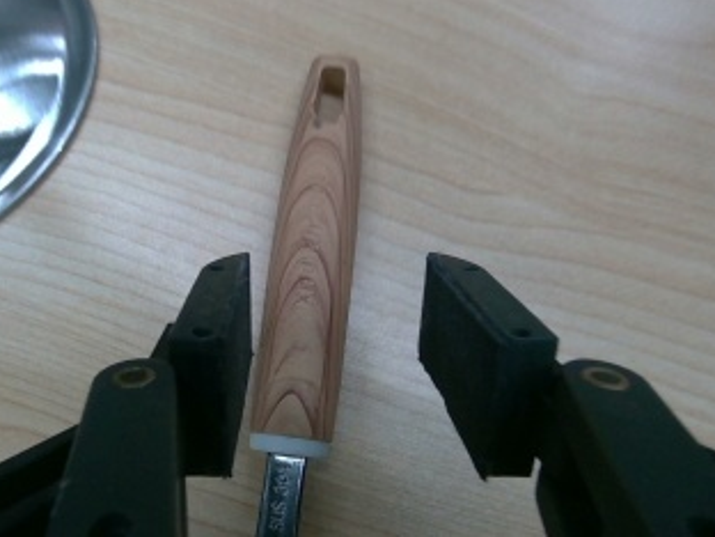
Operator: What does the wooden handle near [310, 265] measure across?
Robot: ~2.2 cm
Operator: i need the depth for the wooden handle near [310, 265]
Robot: ~13.4 cm
